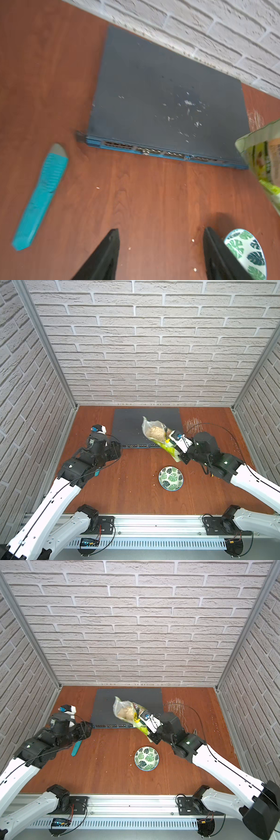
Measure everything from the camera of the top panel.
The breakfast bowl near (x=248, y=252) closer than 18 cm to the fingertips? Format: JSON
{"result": false}
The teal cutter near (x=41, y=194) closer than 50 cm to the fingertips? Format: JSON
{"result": true}
